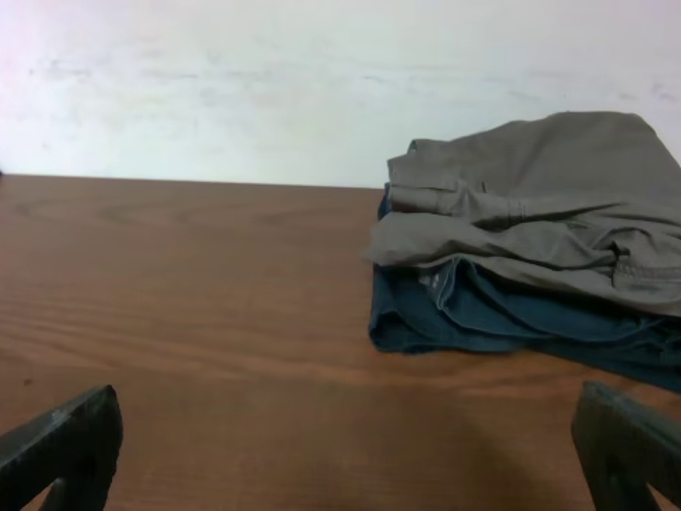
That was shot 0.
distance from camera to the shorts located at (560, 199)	32.2 centimeters
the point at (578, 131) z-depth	44.8 centimeters
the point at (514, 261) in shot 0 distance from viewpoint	30.8 centimeters
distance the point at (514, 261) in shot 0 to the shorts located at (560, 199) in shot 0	6.0 centimeters
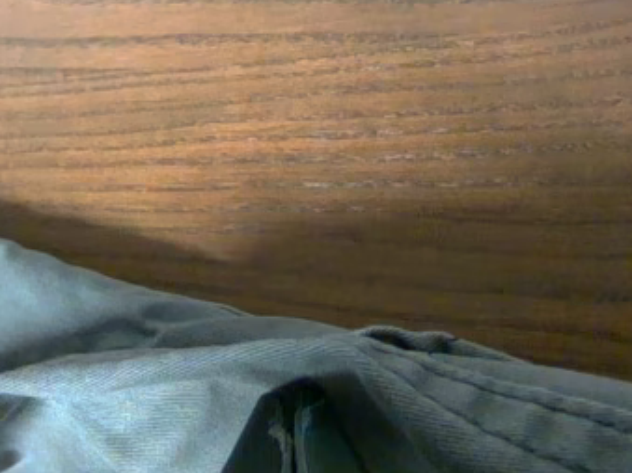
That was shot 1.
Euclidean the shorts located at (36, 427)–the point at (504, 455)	10.8 centimeters
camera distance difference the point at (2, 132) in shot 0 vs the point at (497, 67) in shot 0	9.9 centimeters
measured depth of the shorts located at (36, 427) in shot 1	14.6 centimeters
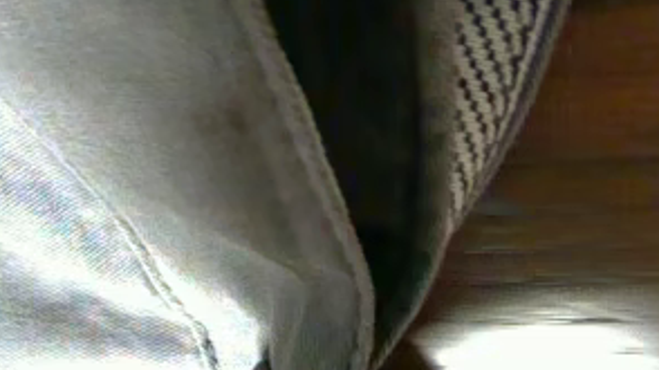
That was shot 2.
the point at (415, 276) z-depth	9.1 centimeters
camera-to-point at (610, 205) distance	8.3 centimeters
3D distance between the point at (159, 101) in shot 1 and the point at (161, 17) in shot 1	2.8 centimeters
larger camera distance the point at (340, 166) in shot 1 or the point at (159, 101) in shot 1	the point at (159, 101) in shot 1
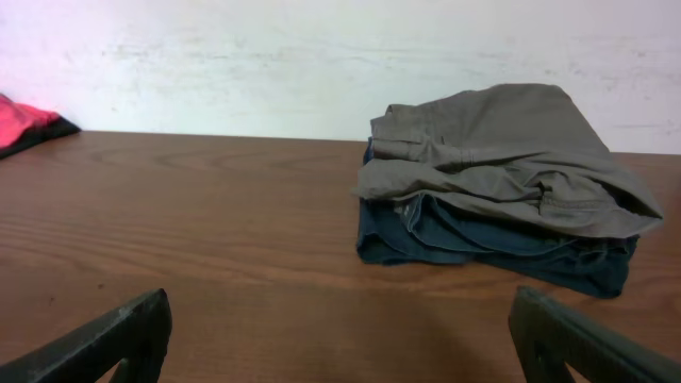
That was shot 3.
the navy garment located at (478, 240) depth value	32.3 centimeters
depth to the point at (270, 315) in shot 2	9.7 centimeters
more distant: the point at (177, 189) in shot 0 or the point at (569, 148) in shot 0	the point at (177, 189) in shot 0
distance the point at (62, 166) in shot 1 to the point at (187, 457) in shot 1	10.0 centimeters
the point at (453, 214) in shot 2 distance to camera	8.7 centimeters
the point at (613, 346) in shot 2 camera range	9.0 centimeters
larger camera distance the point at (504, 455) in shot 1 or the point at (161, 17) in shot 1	the point at (161, 17) in shot 1
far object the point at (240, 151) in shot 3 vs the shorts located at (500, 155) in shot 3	the point at (240, 151) in shot 3
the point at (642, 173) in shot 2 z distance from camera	8.0 centimeters
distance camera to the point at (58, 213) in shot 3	41.9 centimeters
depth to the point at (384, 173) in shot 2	8.7 centimeters
